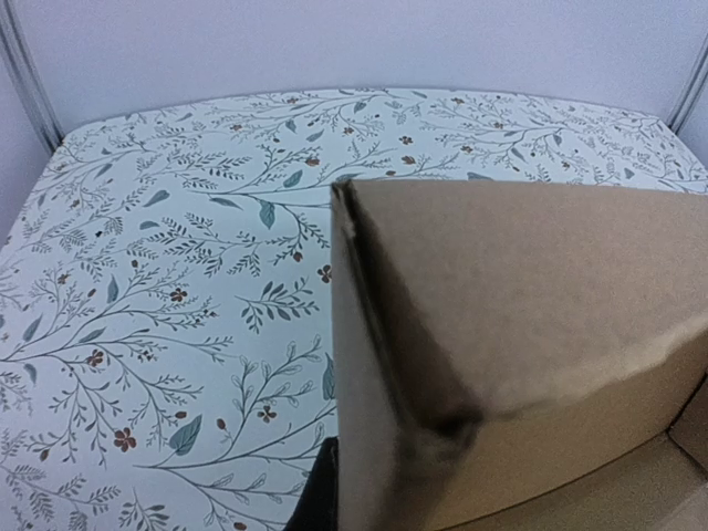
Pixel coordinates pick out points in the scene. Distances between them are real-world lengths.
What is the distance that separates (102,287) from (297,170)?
0.754ft

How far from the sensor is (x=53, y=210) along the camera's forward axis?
1.169 ft

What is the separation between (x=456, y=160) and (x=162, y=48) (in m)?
0.421

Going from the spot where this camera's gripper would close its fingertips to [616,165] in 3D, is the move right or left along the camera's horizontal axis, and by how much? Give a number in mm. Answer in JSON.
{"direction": "right", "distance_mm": 382}

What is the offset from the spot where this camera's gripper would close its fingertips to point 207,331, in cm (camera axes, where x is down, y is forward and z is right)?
(0.3, 18.2, -11.1)

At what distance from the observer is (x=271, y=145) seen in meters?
0.420

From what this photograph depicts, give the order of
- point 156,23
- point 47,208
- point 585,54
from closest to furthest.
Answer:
point 47,208 → point 156,23 → point 585,54

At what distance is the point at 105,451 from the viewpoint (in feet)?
0.686

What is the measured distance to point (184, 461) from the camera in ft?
0.698

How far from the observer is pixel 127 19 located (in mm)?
374

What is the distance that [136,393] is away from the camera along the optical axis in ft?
0.787

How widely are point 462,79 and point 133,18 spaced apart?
1.598ft

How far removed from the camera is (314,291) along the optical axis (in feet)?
0.988

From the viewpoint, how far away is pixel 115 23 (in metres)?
0.373

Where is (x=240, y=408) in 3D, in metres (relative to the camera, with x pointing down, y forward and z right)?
(0.103, 0.240, -0.076)

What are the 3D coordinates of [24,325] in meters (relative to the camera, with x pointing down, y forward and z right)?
(0.063, 0.264, -0.311)

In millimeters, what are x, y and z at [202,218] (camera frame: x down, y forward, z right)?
(-41, 348, -144)

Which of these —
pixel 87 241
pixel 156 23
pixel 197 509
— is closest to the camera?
pixel 197 509

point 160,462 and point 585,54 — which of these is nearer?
point 160,462

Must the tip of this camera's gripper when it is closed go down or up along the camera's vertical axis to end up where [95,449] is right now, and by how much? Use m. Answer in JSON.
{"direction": "down", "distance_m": 0.086}

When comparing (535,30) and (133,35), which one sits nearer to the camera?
(133,35)

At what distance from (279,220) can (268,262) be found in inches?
1.93

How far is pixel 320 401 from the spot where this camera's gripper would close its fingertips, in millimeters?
160

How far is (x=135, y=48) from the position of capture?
0.409 meters

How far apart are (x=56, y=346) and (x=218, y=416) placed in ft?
0.556

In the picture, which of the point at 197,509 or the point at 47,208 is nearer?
the point at 197,509
